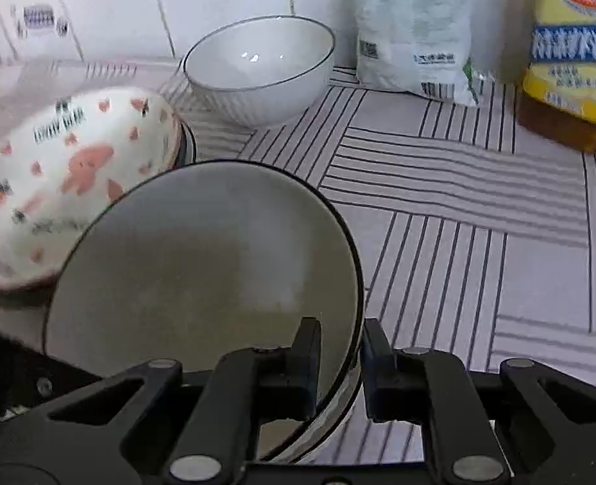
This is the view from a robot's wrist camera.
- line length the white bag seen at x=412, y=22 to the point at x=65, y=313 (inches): 10.6
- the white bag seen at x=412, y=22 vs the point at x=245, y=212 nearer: point at x=245, y=212
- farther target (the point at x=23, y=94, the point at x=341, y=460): point at x=23, y=94
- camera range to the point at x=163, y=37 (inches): 17.6
